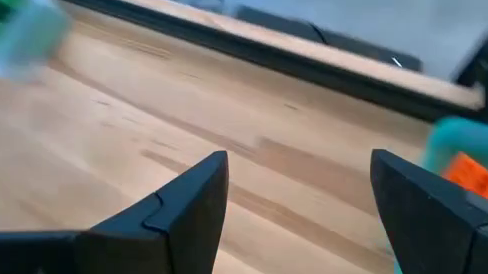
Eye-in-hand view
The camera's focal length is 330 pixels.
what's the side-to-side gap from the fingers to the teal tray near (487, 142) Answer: 155 mm to the right.
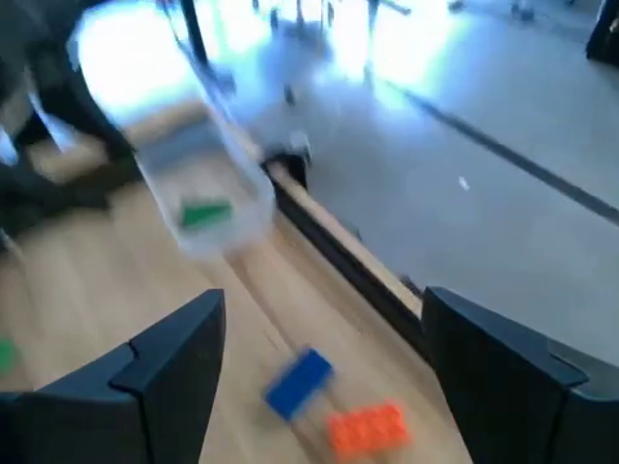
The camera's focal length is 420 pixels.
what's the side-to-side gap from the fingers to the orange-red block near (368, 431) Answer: 54 mm to the right.
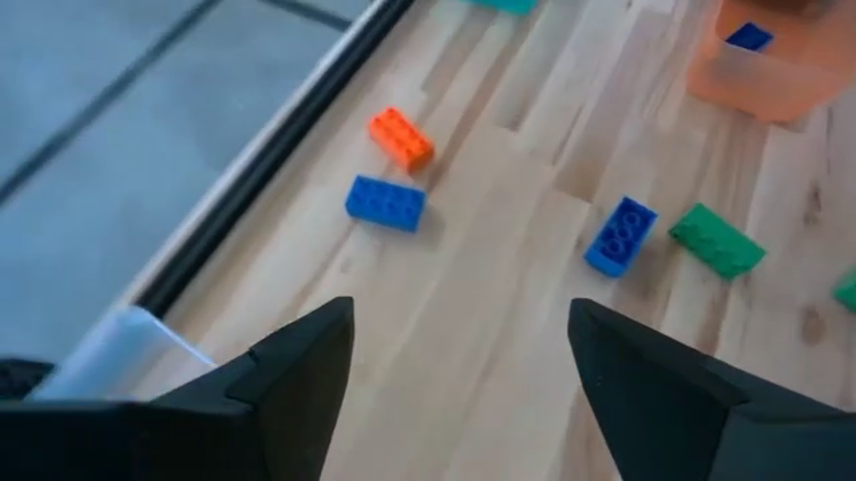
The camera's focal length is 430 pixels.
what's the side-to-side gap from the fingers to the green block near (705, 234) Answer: 214 mm to the right.
